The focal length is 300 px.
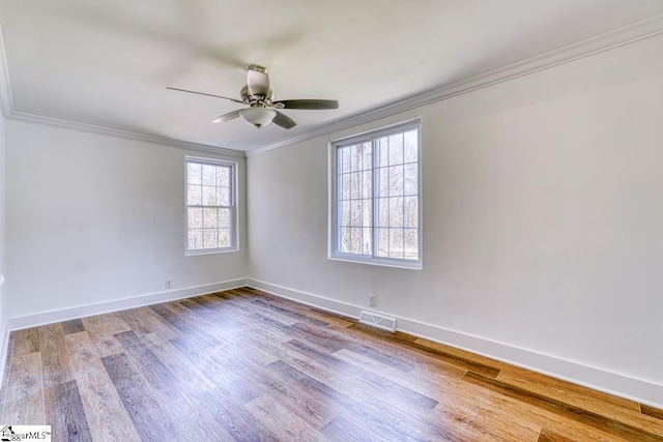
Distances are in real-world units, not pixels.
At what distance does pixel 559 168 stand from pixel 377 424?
2.35m

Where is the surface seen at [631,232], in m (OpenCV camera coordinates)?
(2.12, 0.08, 2.10)

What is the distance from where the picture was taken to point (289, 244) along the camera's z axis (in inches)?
189

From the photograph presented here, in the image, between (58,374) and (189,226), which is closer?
(58,374)

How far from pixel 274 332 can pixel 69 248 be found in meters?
2.93

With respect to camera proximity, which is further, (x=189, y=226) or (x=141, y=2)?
(x=189, y=226)

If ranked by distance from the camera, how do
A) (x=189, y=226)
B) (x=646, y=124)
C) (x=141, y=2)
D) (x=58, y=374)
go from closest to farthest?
(x=141, y=2) < (x=646, y=124) < (x=58, y=374) < (x=189, y=226)

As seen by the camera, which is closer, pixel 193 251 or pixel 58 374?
pixel 58 374

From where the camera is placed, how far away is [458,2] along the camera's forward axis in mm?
1780

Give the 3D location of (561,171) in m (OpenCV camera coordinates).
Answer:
(1.83, -0.39, 2.37)

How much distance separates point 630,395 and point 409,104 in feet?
9.92

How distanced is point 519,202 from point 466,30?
4.73 feet

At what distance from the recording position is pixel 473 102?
9.22 feet

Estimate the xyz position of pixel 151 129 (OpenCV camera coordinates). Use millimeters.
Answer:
(-2513, -1275, 4164)

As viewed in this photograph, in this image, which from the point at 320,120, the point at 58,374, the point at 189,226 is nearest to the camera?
the point at 58,374

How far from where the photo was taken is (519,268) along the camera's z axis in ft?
8.47

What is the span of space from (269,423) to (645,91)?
3.37 meters

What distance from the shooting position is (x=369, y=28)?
6.60 feet

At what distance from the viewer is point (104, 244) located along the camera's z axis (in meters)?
4.12

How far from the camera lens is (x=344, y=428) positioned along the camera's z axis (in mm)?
1859

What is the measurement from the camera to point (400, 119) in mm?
3375

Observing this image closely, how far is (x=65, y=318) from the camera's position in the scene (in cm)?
380

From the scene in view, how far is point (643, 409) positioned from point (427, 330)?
1592mm
